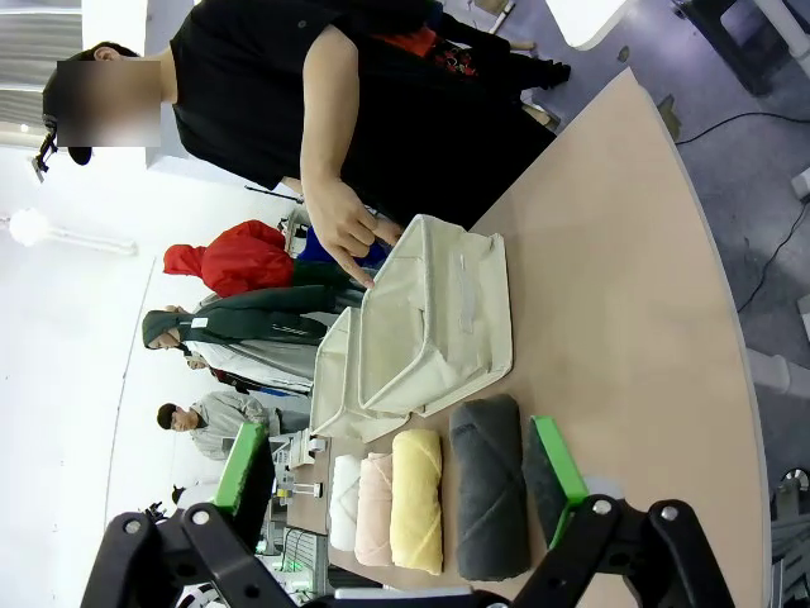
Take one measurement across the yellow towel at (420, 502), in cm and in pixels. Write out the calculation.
Real size ≈ 7.0 cm
Endpoints: (392, 502), (438, 502)
Apparent size = 438 - 392 = 46 px
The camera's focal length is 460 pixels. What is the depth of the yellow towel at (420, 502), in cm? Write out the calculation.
Depth = focal length · real size / apparent size = 460 · 7.0 / 46 = 70.0 cm
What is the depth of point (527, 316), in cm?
57.4
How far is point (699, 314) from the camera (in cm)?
33.4
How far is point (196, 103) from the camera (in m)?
0.745
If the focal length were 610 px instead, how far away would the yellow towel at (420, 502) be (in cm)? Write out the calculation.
Depth = focal length · real size / apparent size = 610 · 7.0 / 46 = 92.8 cm
